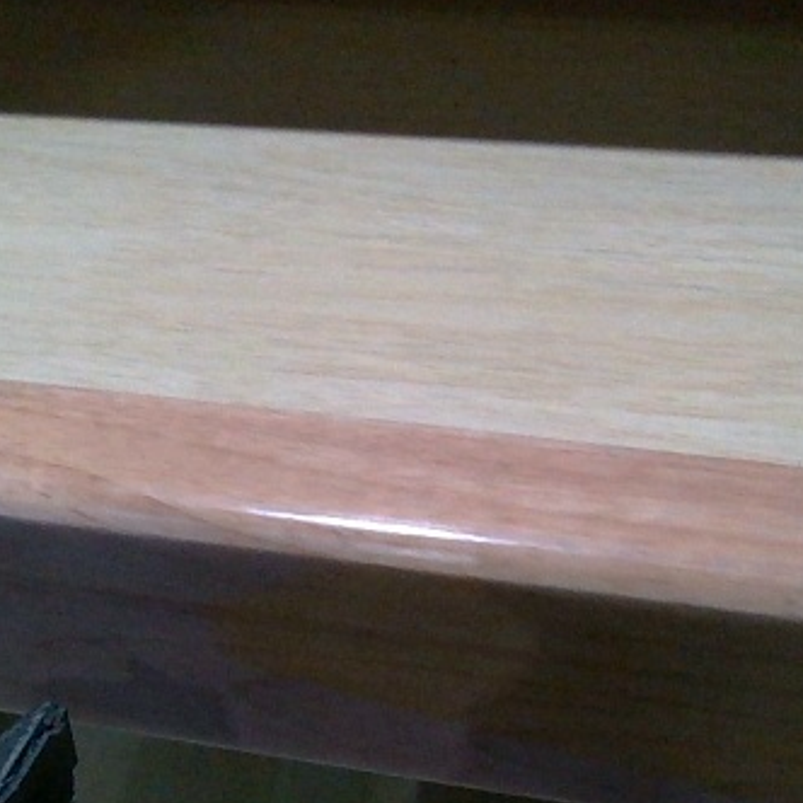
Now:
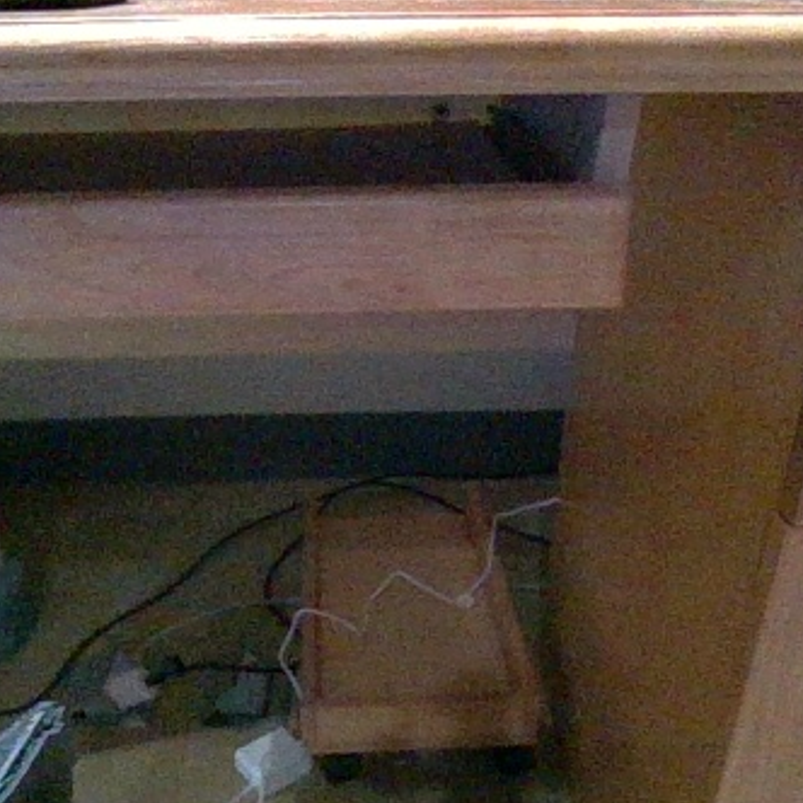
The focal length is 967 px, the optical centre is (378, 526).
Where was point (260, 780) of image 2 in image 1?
hidden
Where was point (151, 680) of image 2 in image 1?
hidden
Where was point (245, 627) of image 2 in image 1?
hidden
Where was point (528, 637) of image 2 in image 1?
hidden
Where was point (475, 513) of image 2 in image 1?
hidden
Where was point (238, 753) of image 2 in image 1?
hidden
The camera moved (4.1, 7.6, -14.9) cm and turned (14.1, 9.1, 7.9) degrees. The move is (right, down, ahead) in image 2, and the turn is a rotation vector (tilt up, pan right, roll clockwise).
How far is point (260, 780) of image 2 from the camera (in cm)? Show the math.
Match in image 1: hidden, so can't triangulate
Estimated depth ≈ 105.8 cm
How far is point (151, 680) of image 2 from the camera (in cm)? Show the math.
Match in image 1: hidden, so can't triangulate
Estimated depth ≈ 121.9 cm
